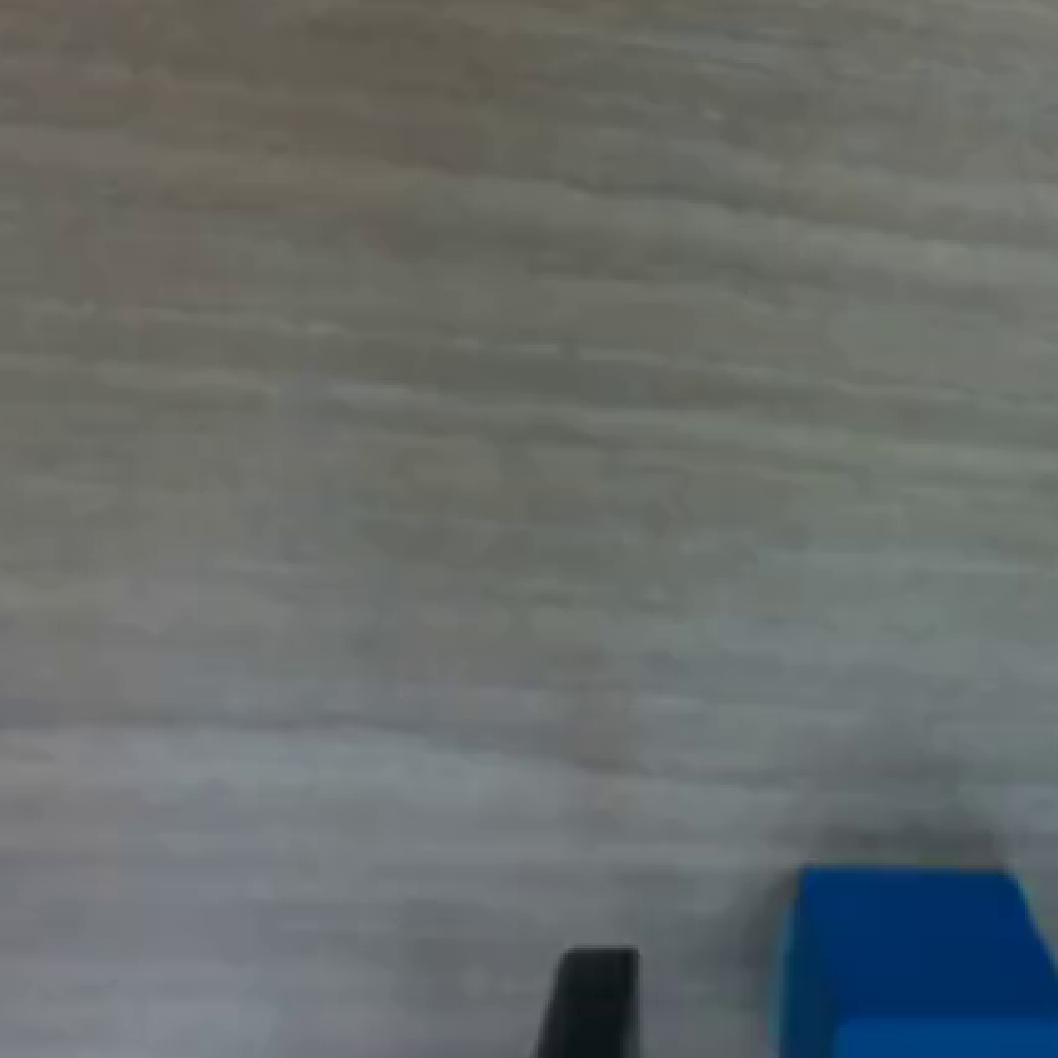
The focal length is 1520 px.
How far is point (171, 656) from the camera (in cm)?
15.6
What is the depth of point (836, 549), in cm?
16.1
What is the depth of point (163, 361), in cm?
14.7
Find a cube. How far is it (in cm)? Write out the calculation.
Location: (904, 964)
Opposite edges: (784, 962), (1054, 962)
Size in pixels = 1054 - 784 = 270 px
Actual size ≈ 3.0 cm
Distance from the camera = focal length · actual size / size in pixels = 1520 · 3.0 / 270 = 16.9 cm
